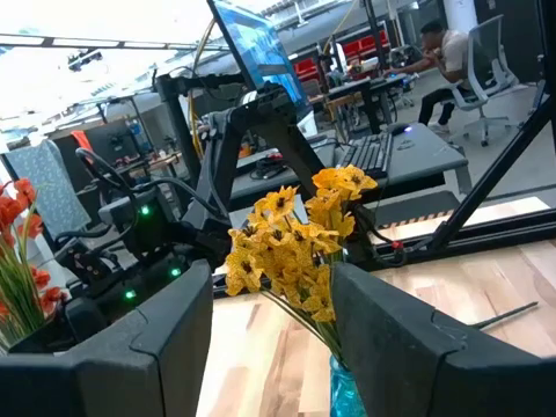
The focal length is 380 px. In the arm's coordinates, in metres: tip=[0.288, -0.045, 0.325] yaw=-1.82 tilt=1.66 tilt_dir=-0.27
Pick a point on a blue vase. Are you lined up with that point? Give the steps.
Blue vase: at (345, 399)
Going straight down, the gripper lands: below the picture
Error right in the picture ≈ 0.021 m
Error up in the picture ≈ 0.202 m
Picture right, in the arm's axes = (cos(yaw), sin(yaw)) = (cos(-1.82), sin(-1.82)) = (-0.247, -0.969)
Picture up, in the arm's axes = (-sin(yaw), cos(yaw)) = (0.969, -0.247)
Move = error right · picture right + error up · picture up = 0.021 · (-0.247, -0.969) + 0.202 · (0.969, -0.247) = (0.191, -0.070) m
Target = tip + move = (0.288, -0.045) + (0.191, -0.070) = (0.479, -0.115) m
Length of the move = √(0.191² + (-0.070)²) = 0.203 m
Lined up (within 0.02 m)? 0.203 ≥ 0.02, so no
